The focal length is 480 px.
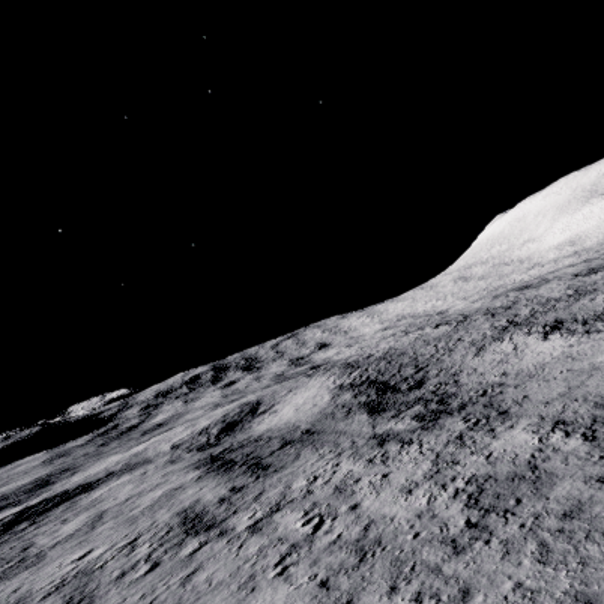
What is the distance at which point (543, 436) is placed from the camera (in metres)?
18.2

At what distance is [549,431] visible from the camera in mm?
18539

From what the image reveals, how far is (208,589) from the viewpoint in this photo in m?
14.9

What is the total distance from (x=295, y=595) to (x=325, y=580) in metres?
0.88

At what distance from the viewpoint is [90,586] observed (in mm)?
19808

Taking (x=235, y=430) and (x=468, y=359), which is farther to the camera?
(x=235, y=430)

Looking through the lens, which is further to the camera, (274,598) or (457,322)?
(457,322)

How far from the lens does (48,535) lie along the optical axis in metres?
33.0

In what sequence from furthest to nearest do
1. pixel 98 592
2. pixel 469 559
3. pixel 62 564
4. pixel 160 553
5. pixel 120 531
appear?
pixel 120 531 → pixel 62 564 → pixel 160 553 → pixel 98 592 → pixel 469 559

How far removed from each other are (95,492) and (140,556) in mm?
28557

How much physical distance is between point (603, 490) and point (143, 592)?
1572cm

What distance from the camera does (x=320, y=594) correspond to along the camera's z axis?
11511 millimetres

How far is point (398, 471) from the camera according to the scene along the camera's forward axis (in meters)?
20.4

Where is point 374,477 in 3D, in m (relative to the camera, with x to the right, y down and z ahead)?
(3.31, 8.03, 20.81)

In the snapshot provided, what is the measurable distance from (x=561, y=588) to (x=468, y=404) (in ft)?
74.3

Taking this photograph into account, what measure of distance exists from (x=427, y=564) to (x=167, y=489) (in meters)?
27.8

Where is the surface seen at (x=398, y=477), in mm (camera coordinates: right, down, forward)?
(4141, 7556, 19557)

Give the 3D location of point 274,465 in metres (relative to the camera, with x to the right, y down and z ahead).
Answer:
(-1.81, 11.04, 30.99)

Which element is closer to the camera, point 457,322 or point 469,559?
point 469,559

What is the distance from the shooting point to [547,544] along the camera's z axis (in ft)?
32.0

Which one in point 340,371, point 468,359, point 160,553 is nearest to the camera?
point 160,553

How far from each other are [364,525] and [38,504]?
46.4 m

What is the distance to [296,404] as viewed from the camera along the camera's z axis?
5550cm
